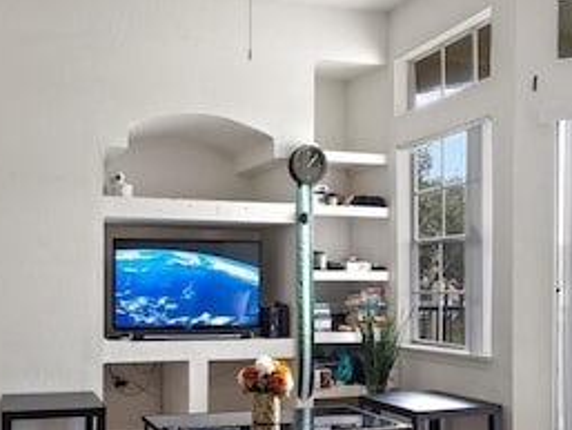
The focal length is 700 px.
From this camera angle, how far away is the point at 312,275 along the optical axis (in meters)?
4.98

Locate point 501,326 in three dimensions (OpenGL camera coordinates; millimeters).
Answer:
(1257, -682, -4345)

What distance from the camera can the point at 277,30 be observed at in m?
5.30

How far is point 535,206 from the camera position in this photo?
14.3 feet

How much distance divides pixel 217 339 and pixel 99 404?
1149 millimetres

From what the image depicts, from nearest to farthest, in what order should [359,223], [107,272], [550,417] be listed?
[550,417]
[107,272]
[359,223]

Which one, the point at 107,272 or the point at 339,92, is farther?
the point at 339,92

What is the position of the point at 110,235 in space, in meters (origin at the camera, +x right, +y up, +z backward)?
(-1.35, -0.15, -5.19)

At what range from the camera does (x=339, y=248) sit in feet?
19.3

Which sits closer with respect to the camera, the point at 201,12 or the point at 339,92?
the point at 201,12

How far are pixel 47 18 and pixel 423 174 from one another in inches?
112

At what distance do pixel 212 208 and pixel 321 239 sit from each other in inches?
49.7

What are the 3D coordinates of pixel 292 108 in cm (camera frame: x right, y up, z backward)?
(2, 76, -531)

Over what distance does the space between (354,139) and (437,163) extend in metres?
1.01

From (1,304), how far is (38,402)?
74cm

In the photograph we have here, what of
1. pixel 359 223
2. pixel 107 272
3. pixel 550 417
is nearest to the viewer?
pixel 550 417

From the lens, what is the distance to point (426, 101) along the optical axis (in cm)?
536

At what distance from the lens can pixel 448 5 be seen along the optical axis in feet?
16.6

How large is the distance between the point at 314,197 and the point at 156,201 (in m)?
1.27

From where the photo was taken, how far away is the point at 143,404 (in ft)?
17.3

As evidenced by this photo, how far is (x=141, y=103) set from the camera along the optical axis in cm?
479

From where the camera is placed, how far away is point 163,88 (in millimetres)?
4870
